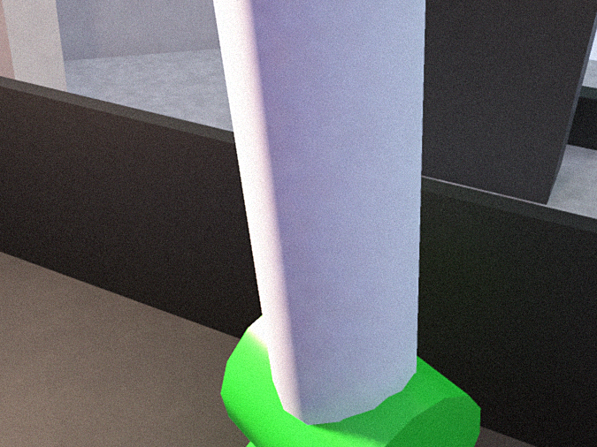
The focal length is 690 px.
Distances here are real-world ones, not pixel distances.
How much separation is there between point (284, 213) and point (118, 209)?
0.367 m

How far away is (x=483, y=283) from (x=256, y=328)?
0.568 feet

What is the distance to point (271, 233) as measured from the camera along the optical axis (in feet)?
0.987

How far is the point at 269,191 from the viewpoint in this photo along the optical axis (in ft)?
0.939

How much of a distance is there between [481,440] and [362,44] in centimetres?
39.2

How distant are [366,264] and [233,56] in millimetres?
105

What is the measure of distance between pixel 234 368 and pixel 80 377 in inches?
8.60

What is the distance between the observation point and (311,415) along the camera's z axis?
0.363 metres

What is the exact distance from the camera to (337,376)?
0.338 meters

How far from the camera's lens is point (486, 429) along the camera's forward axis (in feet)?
1.780

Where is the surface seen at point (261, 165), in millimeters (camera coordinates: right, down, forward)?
(-15, -24, 281)

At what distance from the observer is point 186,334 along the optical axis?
24.63 inches

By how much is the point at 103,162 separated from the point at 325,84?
39.7cm

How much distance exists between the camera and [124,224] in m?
0.624

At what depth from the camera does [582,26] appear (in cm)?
213.5

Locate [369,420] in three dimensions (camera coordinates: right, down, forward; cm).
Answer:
(3.6, 10.1, 35.2)

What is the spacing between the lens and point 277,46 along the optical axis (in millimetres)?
242

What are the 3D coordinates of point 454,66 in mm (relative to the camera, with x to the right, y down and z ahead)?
(537, -542, 2368)
